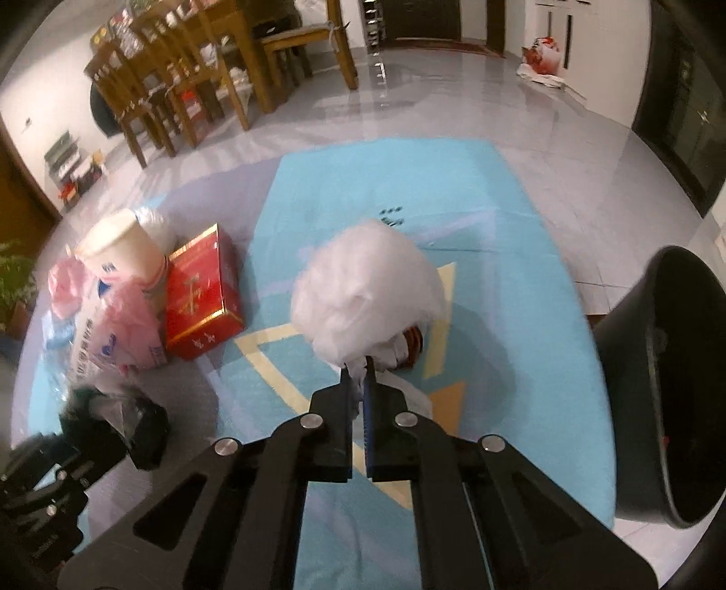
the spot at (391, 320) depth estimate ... 0.111 metres
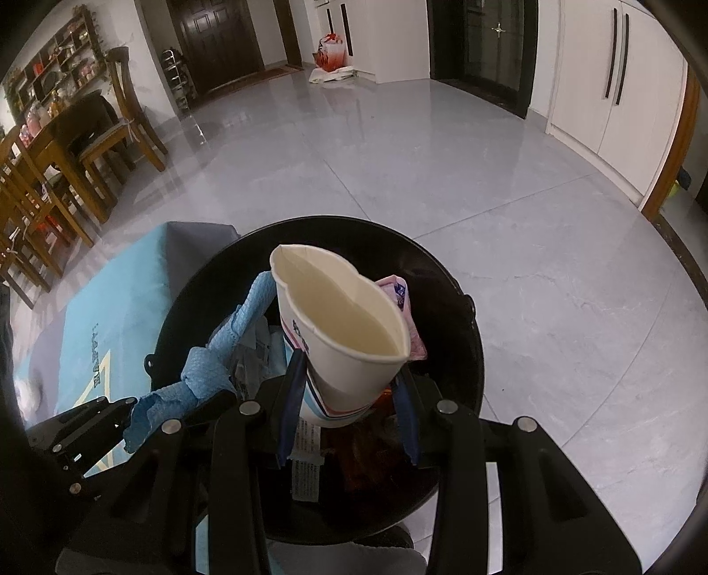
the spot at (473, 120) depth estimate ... 1.045 metres
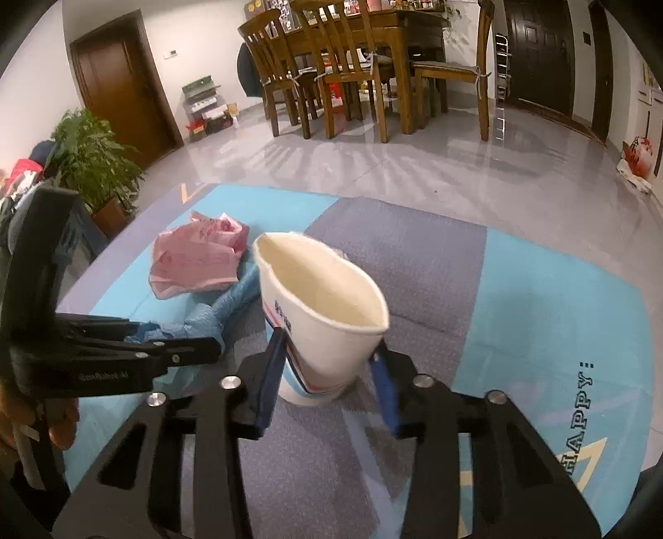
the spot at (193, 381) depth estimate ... 0.168 metres
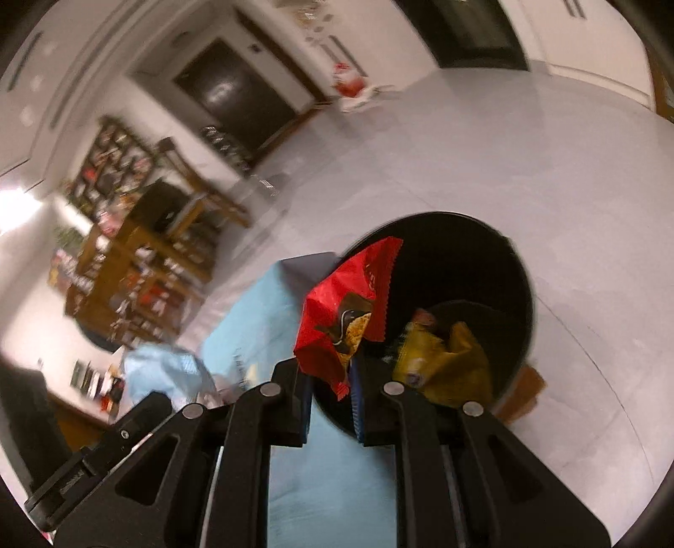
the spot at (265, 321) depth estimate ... 0.371 metres
